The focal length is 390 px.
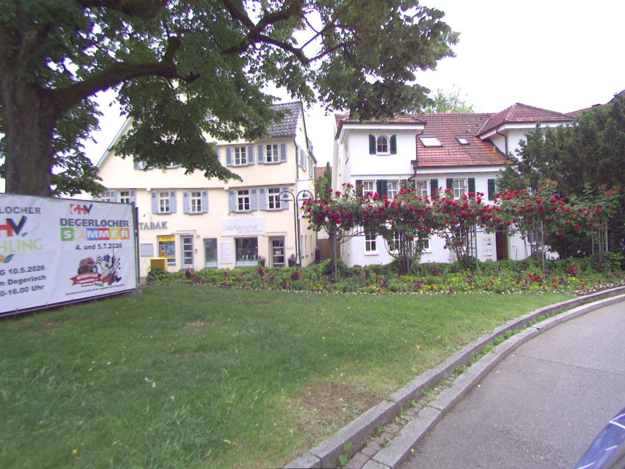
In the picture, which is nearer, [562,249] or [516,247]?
[562,249]

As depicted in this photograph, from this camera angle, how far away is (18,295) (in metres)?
6.04

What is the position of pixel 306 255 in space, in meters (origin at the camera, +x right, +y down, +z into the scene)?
(-0.37, 1.24, 23.95)

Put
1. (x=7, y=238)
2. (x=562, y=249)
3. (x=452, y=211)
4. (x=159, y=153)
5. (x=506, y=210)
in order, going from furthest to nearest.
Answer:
(x=562, y=249) → (x=506, y=210) → (x=452, y=211) → (x=159, y=153) → (x=7, y=238)

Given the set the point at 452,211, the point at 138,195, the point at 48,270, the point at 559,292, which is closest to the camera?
the point at 48,270

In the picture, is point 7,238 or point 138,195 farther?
point 138,195

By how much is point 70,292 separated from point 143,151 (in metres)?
6.12

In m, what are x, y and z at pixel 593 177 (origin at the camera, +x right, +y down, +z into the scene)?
(9.70, -1.90, 13.41)

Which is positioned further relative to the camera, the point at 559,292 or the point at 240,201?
the point at 240,201

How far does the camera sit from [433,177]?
2148cm

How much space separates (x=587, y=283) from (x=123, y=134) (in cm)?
1358

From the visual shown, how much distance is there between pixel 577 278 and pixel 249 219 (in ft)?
52.1

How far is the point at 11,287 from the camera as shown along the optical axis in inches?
234

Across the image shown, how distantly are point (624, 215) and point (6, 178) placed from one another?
1704cm

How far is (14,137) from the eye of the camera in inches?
282

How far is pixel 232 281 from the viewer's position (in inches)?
441

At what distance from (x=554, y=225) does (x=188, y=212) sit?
18.0 m

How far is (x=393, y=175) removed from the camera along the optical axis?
21285 mm

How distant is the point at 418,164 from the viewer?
69.4ft

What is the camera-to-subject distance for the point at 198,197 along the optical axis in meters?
22.4

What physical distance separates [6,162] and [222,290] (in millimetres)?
4826

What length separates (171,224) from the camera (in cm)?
2262

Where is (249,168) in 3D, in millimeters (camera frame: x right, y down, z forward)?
(-3535, -3554, 21689)
